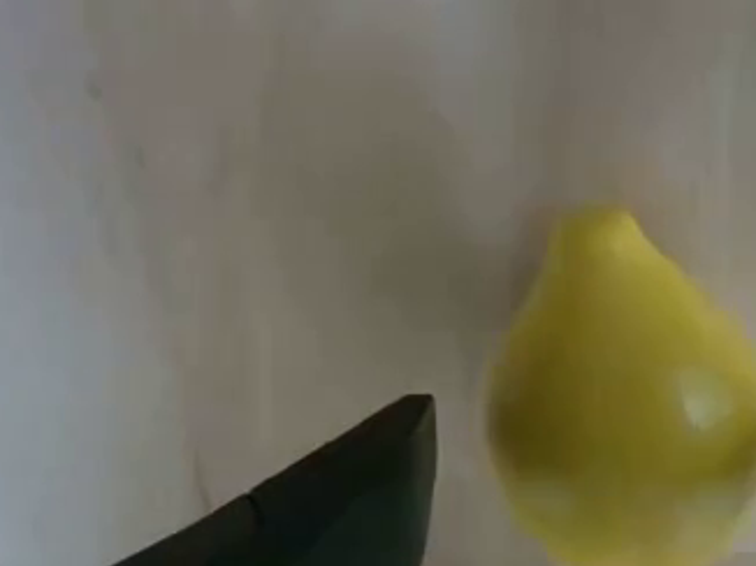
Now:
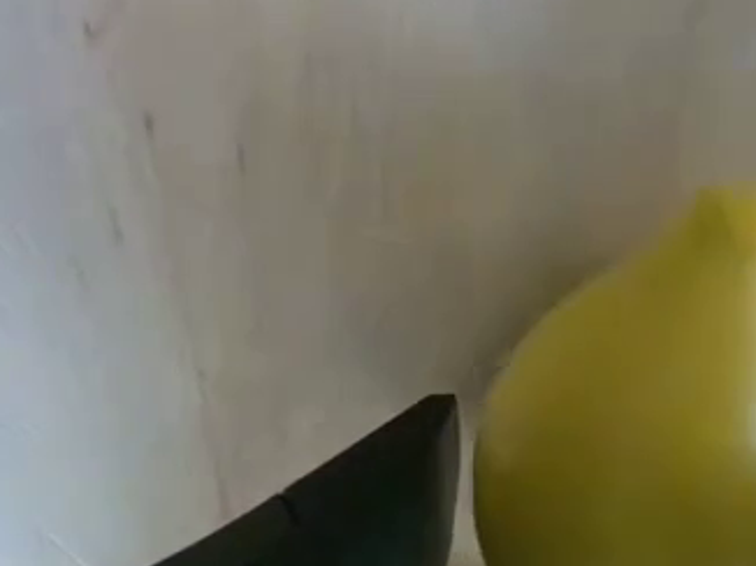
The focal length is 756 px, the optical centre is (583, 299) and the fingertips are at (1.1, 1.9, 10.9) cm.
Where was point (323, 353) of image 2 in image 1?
[290, 340]
